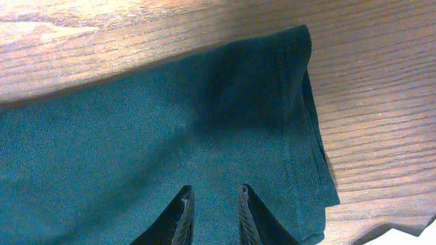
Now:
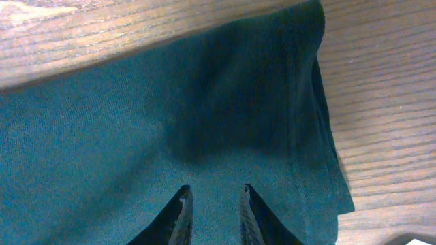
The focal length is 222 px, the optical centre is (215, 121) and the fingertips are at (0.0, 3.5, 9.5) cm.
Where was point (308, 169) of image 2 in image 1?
[299, 167]
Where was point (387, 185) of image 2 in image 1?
[369, 181]
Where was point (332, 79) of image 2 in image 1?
[320, 90]
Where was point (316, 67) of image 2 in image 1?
[306, 79]
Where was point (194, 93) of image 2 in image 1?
[203, 102]
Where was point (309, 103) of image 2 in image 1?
[300, 111]
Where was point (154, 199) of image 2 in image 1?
[165, 194]
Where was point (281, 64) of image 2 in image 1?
[276, 79]
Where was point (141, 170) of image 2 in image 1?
[154, 169]
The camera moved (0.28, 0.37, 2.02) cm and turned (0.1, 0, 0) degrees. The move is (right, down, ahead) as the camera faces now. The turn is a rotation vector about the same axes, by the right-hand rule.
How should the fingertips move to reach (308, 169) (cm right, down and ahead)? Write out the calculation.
In image 1: (299, 167)
Lens distortion: small
With the camera's turn undone = (299, 167) rotated by (-0.1, 0, 0) degrees = (299, 167)
Parallax in x = 299 - 308 = -9 px, too small to triangulate
Depth ≈ 13.4 cm
Right of the camera = (x - centre x) · depth / focal length = (308 - 215) · 13.4 / 222 = 5.6 cm
Down from the camera = (y - centre y) · depth / focal length = (169 - 121) · 13.4 / 222 = 2.9 cm
Offset = (right, down, depth) - fingertips = (5.6, 2.9, 13.4) - (0.0, 3.5, 9.5) = (5.6, -0.6, 3.9) cm
Between the fingers? no
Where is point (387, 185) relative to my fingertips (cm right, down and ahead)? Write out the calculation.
In image 1: (369, 181)
Lens distortion: small
With the camera's turn undone = (369, 181) rotated by (-0.1, 0, 0) degrees = (369, 181)
Parallax in x = 369 - 387 = -18 px
Pixels from centre = 369 - 215 = 154 px
Depth = (focal length · move right - pixels from centre · move ahead) / parallax = (222 · 0.28 - 154 · 2.02) / (-18) = (62.16 - 311.08) / (-18) = -248.92 / (-18) = 13.8 cm
Right of the camera = (x - centre x) · depth / focal length = (387 - 215) · 13.8 / 222 = 10.7 cm
Down from the camera = (y - centre y) · depth / focal length = (185 - 121) · 13.8 / 222 = 4.0 cm
Offset = (right, down, depth) - fingertips = (10.7, 4.0, 13.8) - (0.0, 3.5, 9.5) = (10.7, 0.5, 4.3) cm
Between the fingers? no
